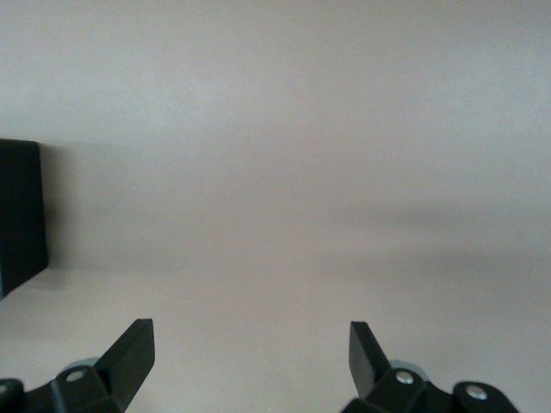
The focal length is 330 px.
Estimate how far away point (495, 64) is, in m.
0.463
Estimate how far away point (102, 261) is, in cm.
57.1
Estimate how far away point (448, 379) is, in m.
0.562
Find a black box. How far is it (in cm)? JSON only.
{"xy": [23, 254], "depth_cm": 51.5}
